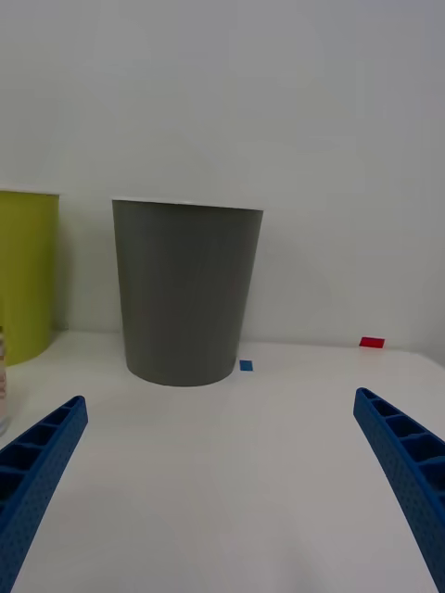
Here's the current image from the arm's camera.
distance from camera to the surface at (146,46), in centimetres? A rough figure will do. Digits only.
51
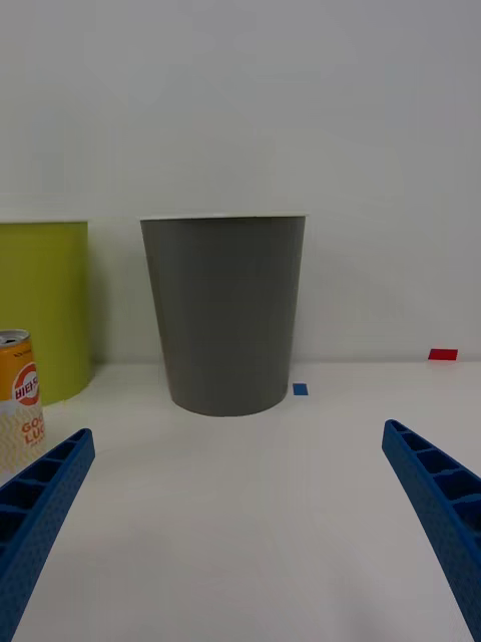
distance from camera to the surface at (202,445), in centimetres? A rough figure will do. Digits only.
41
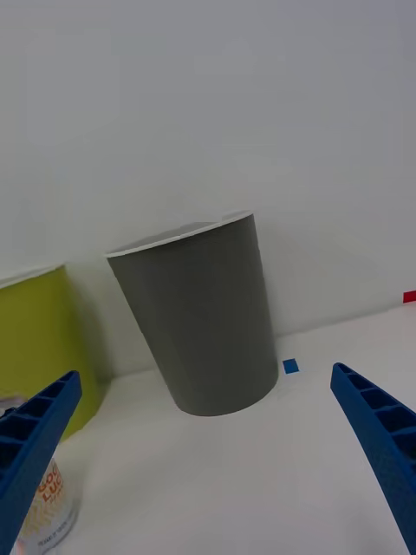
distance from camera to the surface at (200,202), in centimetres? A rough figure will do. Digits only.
54
